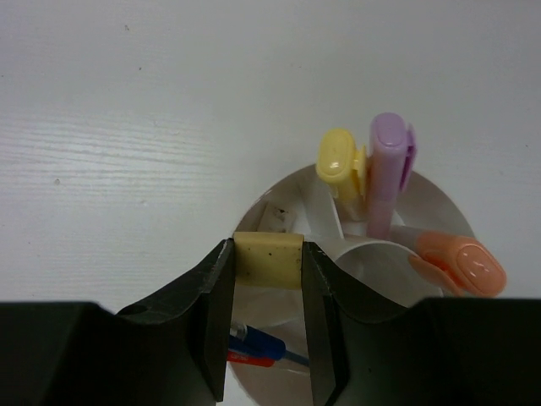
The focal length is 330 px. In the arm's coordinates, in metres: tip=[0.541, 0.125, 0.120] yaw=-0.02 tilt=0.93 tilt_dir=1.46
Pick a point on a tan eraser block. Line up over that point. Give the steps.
Tan eraser block: at (267, 257)
Where the gripper would land: (267, 248)
Gap right in the picture ≈ -0.001 m
Gap up in the picture ≈ -0.003 m
Picture right, in the arm's axes = (cos(yaw), sin(yaw)) = (cos(-0.02), sin(-0.02)) = (1.000, -0.020)
Picture up, in the arm's axes = (-sin(yaw), cos(yaw)) = (0.020, 1.000)
Move = gap right · picture right + gap up · picture up = -0.001 · (1.000, -0.020) + (-0.003) · (0.020, 1.000) = (-0.001, -0.003) m
Goal = tip + move = (0.541, 0.125) + (-0.001, -0.003) = (0.540, 0.122) m
Distance to move = √((-0.001)² + (-0.003)²) = 0.003 m
Lined up before moving (within 0.02 m)? 0.003 < 0.02, so yes
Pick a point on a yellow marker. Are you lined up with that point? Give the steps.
Yellow marker: at (341, 167)
Where the gripper would land: (267, 248)
Gap right in the picture ≈ 0.027 m
Gap up in the picture ≈ 0.033 m
Picture right, in the arm's axes = (cos(yaw), sin(yaw)) = (cos(-0.02), sin(-0.02)) = (1.000, -0.020)
Picture up, in the arm's axes = (-sin(yaw), cos(yaw)) = (0.020, 1.000)
Move = gap right · picture right + gap up · picture up = 0.027 · (1.000, -0.020) + 0.033 · (0.020, 1.000) = (0.028, 0.032) m
Goal = tip + move = (0.541, 0.125) + (0.028, 0.032) = (0.569, 0.157) m
Distance to move = √(0.028² + 0.032²) = 0.043 m
Lined up (within 0.02 m)? 0.043 ≥ 0.02, so no
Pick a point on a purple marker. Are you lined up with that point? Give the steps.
Purple marker: at (393, 147)
Where the gripper would land: (267, 248)
Gap right in the picture ≈ 0.051 m
Gap up in the picture ≈ 0.042 m
Picture right, in the arm's axes = (cos(yaw), sin(yaw)) = (cos(-0.02), sin(-0.02)) = (1.000, -0.020)
Picture up, in the arm's axes = (-sin(yaw), cos(yaw)) = (0.020, 1.000)
Move = gap right · picture right + gap up · picture up = 0.051 · (1.000, -0.020) + 0.042 · (0.020, 1.000) = (0.052, 0.041) m
Goal = tip + move = (0.541, 0.125) + (0.052, 0.041) = (0.593, 0.166) m
Distance to move = √(0.052² + 0.041²) = 0.066 m
Lined up (within 0.02 m)? 0.066 ≥ 0.02, so no
